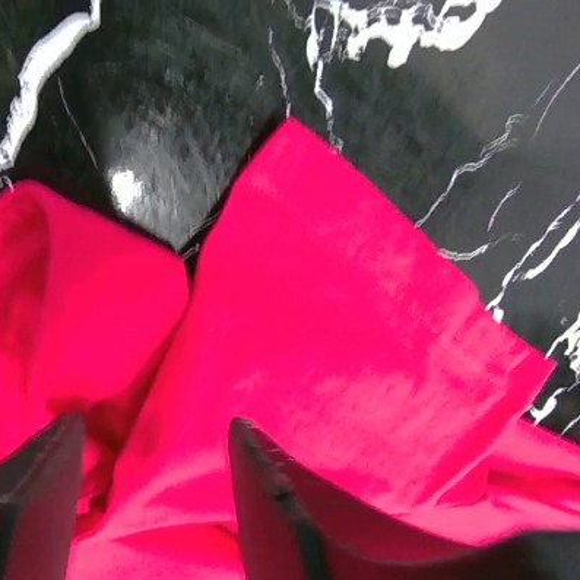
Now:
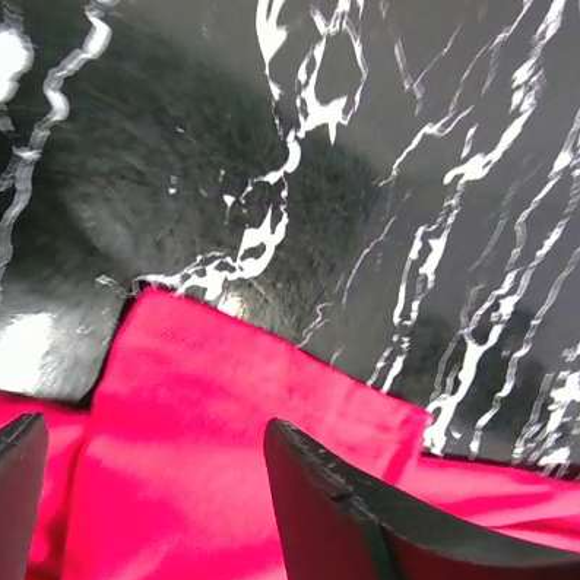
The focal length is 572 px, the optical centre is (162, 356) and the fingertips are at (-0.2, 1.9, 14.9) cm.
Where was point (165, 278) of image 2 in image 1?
[349, 10]
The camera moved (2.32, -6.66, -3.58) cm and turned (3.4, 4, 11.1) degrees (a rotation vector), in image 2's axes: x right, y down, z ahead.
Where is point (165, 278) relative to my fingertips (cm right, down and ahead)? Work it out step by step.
Match in image 1: (349, 10)
Lens distortion: small
With the camera's turn undone = (349, 10) rotated by (-3.4, -4, -11.1) degrees = (238, 36)
Shift in y = 36 − 278 = -242 px
Pixels from centre = 36 − 356 = -320 px
Depth = (focal length × move down − pixels from centre × move ahead) / shift = (572 × (-6.66) − (-320) × (-3.58)) / (-242) = (-3809.52 − 1145.6) / (-242) = -4955.12 / (-242) = 20.5 cm
Right of the camera = (x − centre x) × depth / focal length = (165 − 162) × 20.5 / 572 = 0.1 cm
Down from the camera = (y − centre y) × depth / focal length = (278 − 356) × 20.5 / 572 = -2.8 cm
From the fingertips = (right, down, depth) − fingertips = (0.1, -2.8, 20.5) − (-0.2, 1.9, 14.9) = (0.3, -4.7, 5.6) cm
Is that point where the fingertips would close? no
